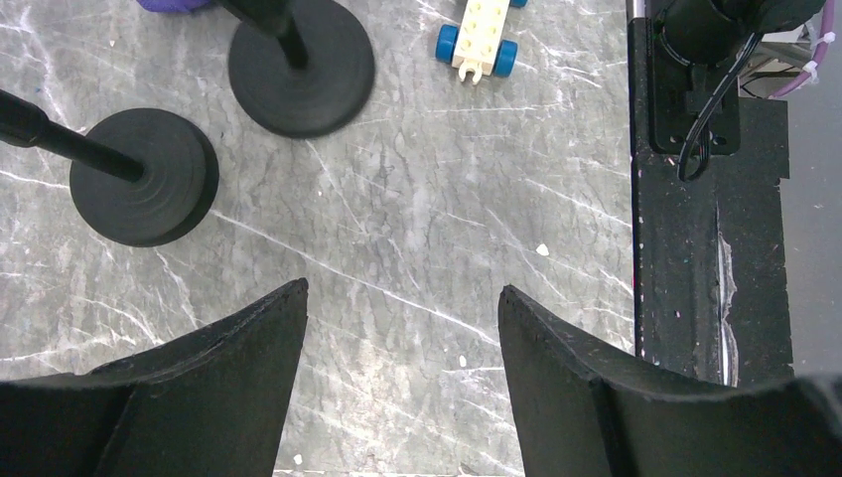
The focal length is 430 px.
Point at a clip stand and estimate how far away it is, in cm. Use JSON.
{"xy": [144, 169], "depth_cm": 32.4}
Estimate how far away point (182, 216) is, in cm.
32.4
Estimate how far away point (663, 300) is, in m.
0.333
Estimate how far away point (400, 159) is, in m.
0.346
